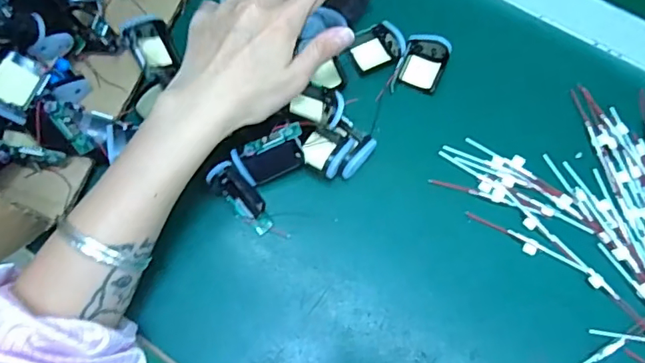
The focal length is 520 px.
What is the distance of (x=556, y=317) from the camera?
364 mm

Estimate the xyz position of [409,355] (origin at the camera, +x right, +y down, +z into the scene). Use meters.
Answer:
(0.059, 0.119, 0.355)

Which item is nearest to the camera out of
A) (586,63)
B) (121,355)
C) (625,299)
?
(121,355)

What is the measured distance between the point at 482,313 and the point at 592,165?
5.82 inches

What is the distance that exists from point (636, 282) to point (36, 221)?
0.417 metres

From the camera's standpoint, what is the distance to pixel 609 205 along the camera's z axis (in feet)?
1.273

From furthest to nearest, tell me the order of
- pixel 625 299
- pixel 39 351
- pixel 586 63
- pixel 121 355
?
1. pixel 586 63
2. pixel 625 299
3. pixel 121 355
4. pixel 39 351

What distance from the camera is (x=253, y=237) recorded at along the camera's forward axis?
0.383m

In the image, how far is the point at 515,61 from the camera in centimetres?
43.7

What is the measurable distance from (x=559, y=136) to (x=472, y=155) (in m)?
0.074

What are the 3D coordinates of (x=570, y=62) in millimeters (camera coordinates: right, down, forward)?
(208, -100, 435)

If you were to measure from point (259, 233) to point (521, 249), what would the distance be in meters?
0.192

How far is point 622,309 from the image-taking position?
0.362 m

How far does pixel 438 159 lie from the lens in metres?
0.405

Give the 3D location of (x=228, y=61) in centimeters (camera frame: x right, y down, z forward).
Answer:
(-6.1, -7.8, 33.6)

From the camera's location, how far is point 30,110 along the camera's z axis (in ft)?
1.171

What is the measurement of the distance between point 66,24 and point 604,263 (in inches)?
17.27

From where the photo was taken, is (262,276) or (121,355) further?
(262,276)

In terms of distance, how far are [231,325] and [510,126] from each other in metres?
0.265

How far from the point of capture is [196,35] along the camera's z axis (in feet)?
1.164

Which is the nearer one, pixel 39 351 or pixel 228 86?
pixel 39 351

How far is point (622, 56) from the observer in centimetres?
43.8

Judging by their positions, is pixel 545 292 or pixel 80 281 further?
pixel 545 292
